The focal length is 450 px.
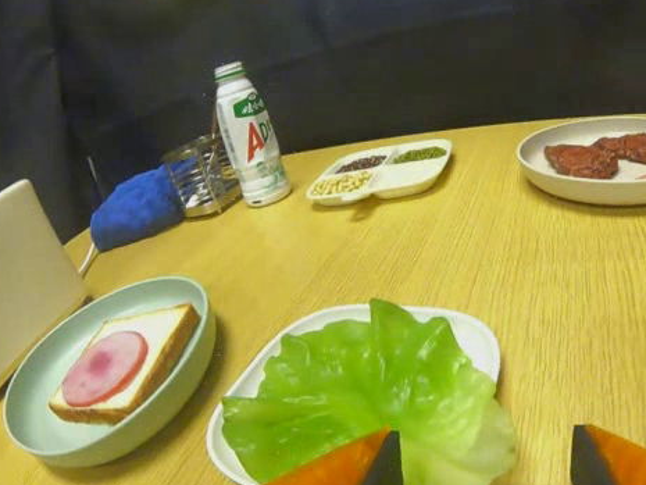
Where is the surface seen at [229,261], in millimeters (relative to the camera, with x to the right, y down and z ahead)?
(-100, 22, 474)

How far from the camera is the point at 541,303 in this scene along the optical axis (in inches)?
9.39

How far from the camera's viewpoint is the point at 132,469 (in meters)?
0.23

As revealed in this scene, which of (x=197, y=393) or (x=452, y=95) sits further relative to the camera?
(x=452, y=95)

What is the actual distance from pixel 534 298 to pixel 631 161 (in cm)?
22.3

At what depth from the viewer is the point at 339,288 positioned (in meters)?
0.34

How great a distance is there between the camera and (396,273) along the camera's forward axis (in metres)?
0.34

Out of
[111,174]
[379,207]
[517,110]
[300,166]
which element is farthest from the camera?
[111,174]

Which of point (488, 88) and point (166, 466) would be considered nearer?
point (166, 466)

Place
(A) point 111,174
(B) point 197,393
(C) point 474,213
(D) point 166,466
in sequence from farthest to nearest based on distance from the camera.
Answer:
(A) point 111,174, (C) point 474,213, (B) point 197,393, (D) point 166,466

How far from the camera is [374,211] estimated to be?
465 millimetres

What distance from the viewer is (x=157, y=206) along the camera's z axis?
2.172ft

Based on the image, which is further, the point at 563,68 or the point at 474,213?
the point at 563,68

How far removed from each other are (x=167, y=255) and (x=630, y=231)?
530 mm

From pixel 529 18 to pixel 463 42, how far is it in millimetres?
110

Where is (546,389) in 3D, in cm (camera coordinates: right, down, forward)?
(9.8, 7.9, 18.0)

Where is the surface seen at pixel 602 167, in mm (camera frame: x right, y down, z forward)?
(237, -79, 336)

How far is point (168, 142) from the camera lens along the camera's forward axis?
3.419 feet

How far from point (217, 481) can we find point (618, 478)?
0.19 m

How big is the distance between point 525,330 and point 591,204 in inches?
6.68

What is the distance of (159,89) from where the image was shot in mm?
975

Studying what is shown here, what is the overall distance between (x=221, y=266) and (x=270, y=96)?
492 mm

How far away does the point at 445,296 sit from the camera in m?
0.28
